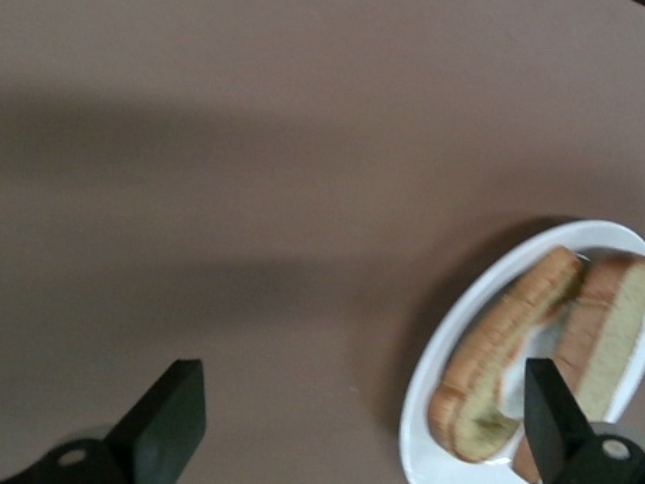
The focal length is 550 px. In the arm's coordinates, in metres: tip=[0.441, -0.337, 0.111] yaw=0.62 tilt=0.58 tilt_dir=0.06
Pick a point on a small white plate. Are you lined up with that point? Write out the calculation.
Small white plate: at (433, 473)
Spot straight below the gripper: (260, 220)
Gap right in the picture ~ 0.082 m
Gap up in the picture ~ -0.193 m
Picture right, in the arm's axes = (cos(yaw), sin(yaw)) = (cos(0.62), sin(0.62)) = (0.814, 0.581)
Picture up, in the arm's axes = (-sin(yaw), cos(yaw)) = (-0.581, 0.814)
Move = gap right * picture right + gap up * picture up = 0.082 * (0.814, 0.581) + (-0.193) * (-0.581, 0.814) = (0.179, -0.109) m
Goal = tip + move = (0.441, -0.337) + (0.179, -0.109) = (0.620, -0.446) m
Distance to move = sqrt(0.179**2 + (-0.109)**2) = 0.210 m
Lined up (within 0.02 m)? 0.210 >= 0.02, so no
